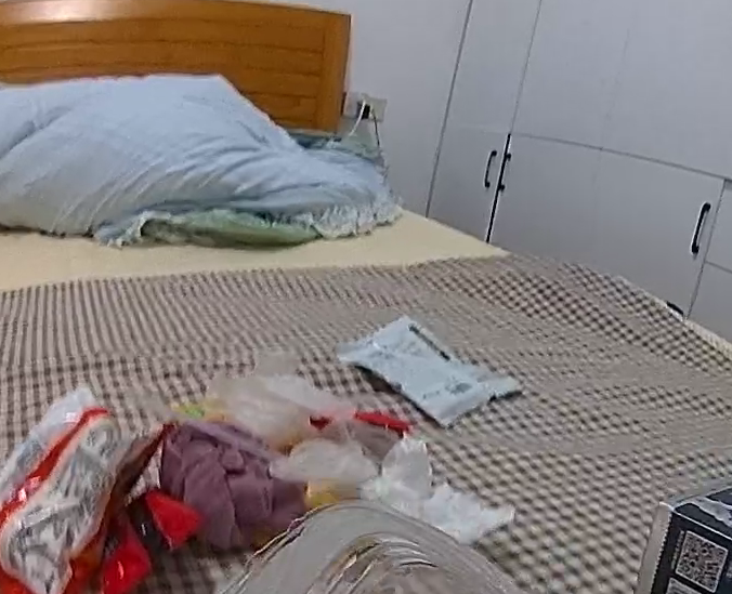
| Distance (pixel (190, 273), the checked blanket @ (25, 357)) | 40.0 cm |
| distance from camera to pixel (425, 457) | 40.5 cm |
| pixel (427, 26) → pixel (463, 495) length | 216.3 cm |
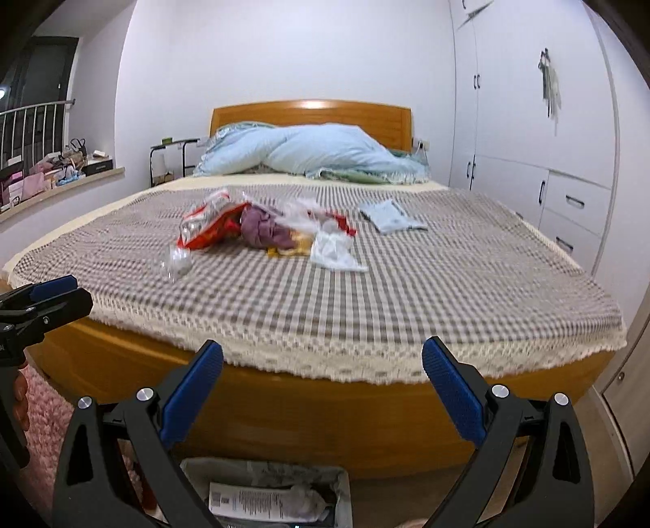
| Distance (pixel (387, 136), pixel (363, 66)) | 70.4 cm |
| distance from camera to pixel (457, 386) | 7.5 cm |
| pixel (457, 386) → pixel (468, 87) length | 232.0 cm |
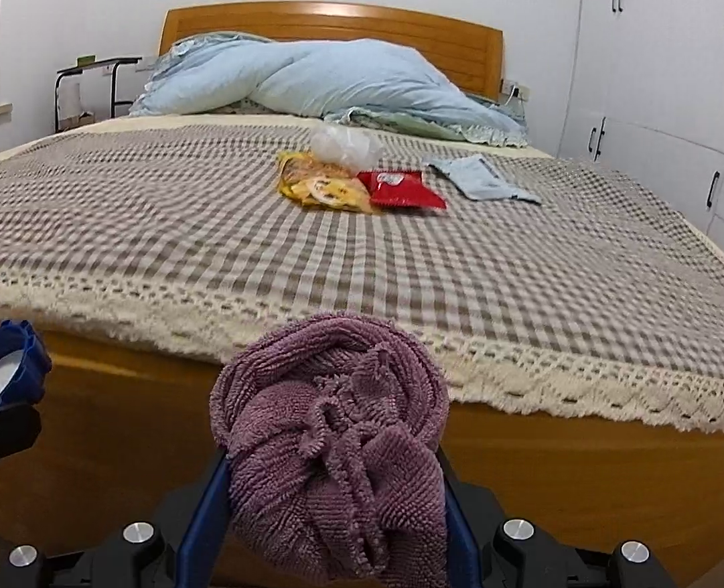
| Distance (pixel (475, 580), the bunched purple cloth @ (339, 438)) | 4.8 cm |
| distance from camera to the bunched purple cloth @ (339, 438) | 9.8 cm |
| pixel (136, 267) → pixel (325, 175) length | 23.0 cm |
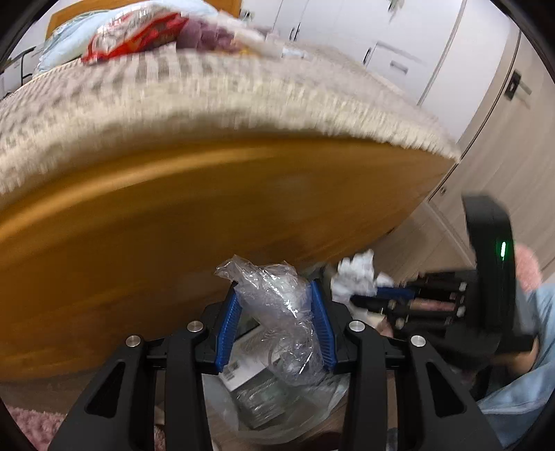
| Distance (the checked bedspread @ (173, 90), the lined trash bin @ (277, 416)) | 38.6 cm |
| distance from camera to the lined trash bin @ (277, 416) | 23.7 cm |
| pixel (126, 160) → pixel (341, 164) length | 14.3 cm |
